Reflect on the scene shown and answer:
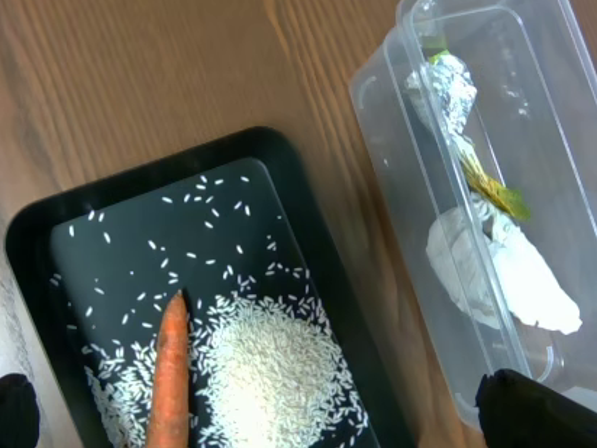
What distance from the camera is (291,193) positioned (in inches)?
13.10

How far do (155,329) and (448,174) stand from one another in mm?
206

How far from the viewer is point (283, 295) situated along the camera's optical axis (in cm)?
33.3

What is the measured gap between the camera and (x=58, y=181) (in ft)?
0.96

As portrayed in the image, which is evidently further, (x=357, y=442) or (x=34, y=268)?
(x=357, y=442)

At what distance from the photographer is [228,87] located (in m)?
0.34

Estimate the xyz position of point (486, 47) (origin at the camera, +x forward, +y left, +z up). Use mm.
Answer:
(373, -141, 135)

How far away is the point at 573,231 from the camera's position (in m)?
0.37

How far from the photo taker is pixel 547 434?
0.259 ft

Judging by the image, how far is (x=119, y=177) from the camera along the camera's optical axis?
0.931 feet

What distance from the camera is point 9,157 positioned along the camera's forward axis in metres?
0.28

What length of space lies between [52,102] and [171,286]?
0.14m

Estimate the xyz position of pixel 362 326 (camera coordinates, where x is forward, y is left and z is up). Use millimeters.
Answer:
(328, -43, -71)

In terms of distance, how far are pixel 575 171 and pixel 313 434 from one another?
0.864ft

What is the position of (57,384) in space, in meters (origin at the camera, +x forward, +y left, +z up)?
(0.276, 0.150, -0.100)

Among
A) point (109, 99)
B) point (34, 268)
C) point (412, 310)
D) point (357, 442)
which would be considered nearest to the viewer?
point (34, 268)

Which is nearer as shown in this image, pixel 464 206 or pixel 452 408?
pixel 464 206

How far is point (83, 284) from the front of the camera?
290 mm

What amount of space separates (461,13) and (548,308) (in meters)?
0.22

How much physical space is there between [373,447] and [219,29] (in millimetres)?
324

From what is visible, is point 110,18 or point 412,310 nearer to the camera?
point 110,18

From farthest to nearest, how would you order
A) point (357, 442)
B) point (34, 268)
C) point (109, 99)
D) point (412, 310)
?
1. point (412, 310)
2. point (357, 442)
3. point (109, 99)
4. point (34, 268)

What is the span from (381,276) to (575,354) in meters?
0.17
